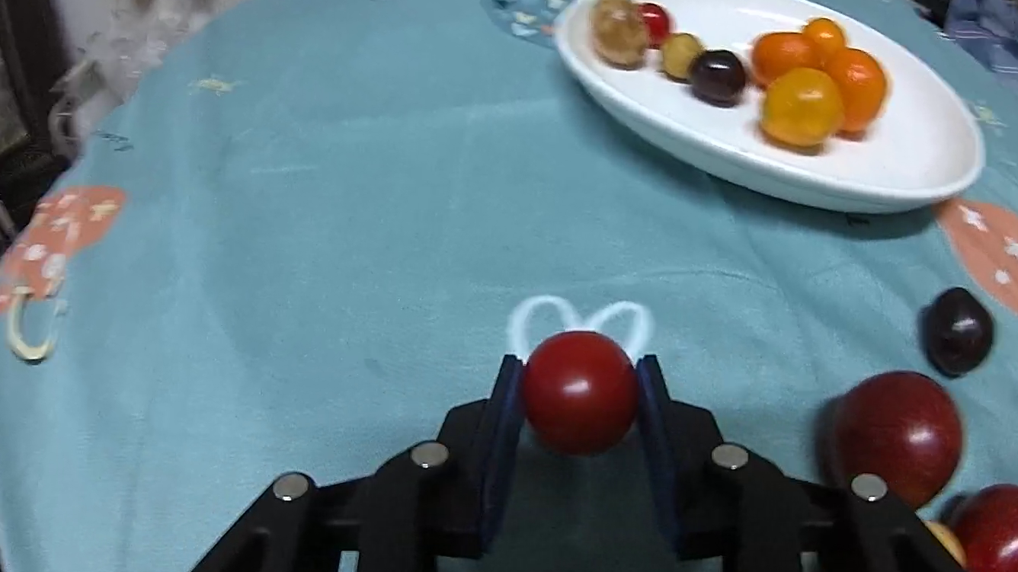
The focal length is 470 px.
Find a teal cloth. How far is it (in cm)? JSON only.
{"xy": [348, 190], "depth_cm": 18.5}
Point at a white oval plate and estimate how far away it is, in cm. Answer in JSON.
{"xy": [920, 145], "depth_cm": 21.6}
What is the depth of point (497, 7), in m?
0.312
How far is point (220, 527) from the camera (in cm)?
9.0
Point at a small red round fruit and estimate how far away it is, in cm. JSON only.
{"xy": [579, 403], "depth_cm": 10.4}
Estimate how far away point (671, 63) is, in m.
0.238
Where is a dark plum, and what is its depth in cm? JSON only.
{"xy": [957, 333], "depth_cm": 12.3}
